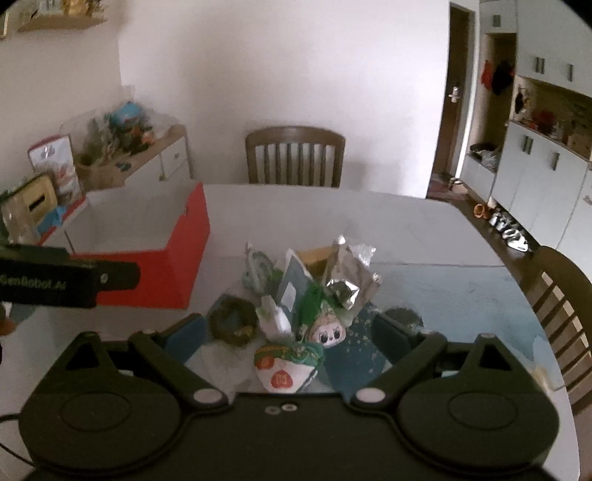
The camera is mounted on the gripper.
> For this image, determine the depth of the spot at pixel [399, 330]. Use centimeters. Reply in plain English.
Along the camera's viewing axis, the spot at pixel [399, 330] is 10.1 cm out.
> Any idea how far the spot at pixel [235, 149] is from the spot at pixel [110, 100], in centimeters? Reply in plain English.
Taking depth into account, the spot at pixel [235, 149] and the spot at pixel [110, 100] are 69.9 cm apart.
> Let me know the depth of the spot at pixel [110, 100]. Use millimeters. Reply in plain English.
In camera coordinates, the spot at pixel [110, 100] has a depth of 952 mm.
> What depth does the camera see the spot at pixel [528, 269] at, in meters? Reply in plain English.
The camera sees the spot at pixel [528, 269] at a depth of 1.549 m.
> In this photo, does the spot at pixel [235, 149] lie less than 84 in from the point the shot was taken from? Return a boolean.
true
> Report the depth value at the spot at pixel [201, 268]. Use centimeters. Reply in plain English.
The spot at pixel [201, 268] is at a depth of 43.4 cm.
